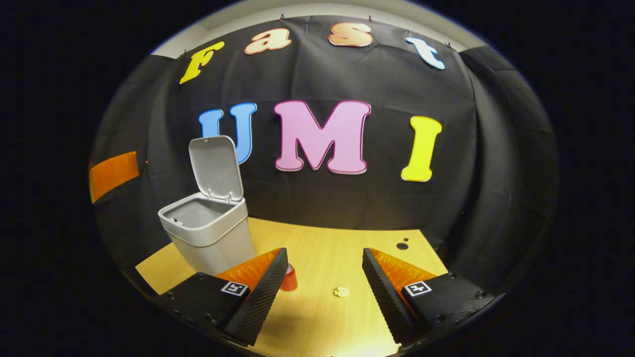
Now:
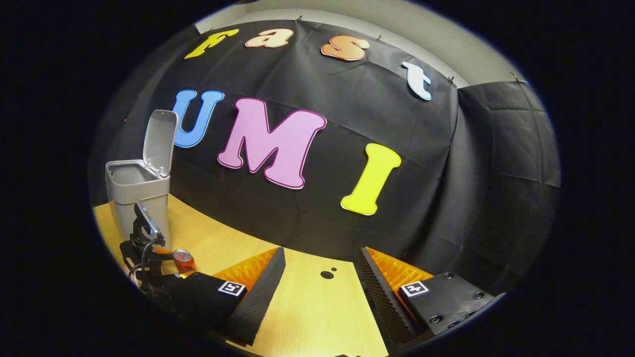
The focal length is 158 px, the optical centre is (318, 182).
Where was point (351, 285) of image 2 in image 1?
[426, 252]
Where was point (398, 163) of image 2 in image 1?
[439, 129]
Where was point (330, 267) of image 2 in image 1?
[402, 238]
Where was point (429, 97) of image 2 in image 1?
[443, 65]
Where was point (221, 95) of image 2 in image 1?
[253, 106]
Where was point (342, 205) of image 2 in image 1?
[403, 177]
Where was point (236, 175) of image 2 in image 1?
[300, 176]
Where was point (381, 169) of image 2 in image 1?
[427, 137]
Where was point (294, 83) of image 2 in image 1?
[324, 76]
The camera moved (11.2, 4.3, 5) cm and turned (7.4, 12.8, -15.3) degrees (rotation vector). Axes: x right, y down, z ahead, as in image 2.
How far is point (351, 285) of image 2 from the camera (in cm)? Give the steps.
In image 1: (426, 252)
Lens distortion: too large to triangulate
Estimated depth: about 49.5 cm
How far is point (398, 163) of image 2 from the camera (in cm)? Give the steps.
In image 1: (439, 129)
Lens distortion: too large to triangulate
Estimated depth: about 61.1 cm
